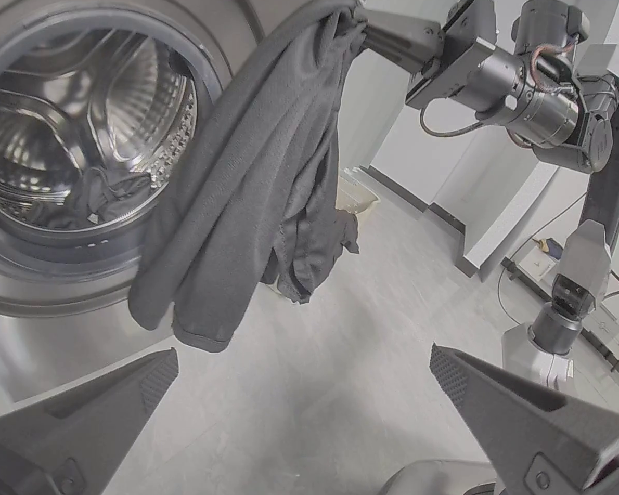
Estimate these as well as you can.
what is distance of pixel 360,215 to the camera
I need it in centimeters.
88.3 centimeters
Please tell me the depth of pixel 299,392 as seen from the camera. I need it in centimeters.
65.6 centimeters
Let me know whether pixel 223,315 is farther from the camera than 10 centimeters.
yes
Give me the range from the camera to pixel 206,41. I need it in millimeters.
221 millimeters
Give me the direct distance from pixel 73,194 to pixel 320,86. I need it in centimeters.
52.0 centimeters
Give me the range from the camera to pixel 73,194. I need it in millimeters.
401 millimeters
